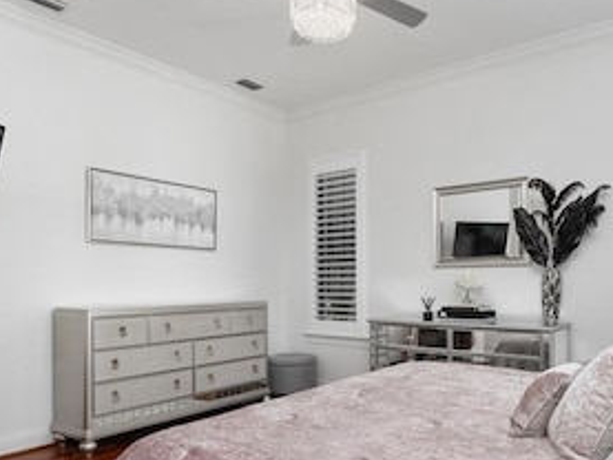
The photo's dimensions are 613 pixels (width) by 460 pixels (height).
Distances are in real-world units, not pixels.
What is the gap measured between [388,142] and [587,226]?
1924 millimetres

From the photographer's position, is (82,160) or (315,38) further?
(82,160)

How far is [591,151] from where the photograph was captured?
12.1ft

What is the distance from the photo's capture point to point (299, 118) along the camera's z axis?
18.6 feet

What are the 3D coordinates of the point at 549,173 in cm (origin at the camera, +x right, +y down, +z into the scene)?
(182, -40, 390)

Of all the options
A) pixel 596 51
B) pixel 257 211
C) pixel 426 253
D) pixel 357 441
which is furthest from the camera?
pixel 257 211

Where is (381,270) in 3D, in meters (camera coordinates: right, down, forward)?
(0.71, 0.39, 4.86)

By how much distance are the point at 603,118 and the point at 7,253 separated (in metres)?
4.12

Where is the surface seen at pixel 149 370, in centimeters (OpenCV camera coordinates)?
(-110, 103, 400)

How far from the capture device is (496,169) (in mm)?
4197

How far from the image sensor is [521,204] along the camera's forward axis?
13.2ft

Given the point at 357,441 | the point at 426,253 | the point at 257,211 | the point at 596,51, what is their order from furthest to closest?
the point at 257,211 > the point at 426,253 > the point at 596,51 > the point at 357,441

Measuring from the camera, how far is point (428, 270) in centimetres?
453

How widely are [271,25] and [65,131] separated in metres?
1.65

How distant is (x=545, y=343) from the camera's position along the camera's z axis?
347cm

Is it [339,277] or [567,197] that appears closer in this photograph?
[567,197]

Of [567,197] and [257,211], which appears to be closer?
[567,197]

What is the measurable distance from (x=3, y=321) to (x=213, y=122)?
239 centimetres

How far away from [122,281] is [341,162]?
7.29 ft

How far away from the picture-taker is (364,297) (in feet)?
16.3

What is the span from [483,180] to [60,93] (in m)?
3.17

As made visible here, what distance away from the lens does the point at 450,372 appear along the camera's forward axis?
241 cm

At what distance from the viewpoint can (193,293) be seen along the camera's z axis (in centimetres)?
488
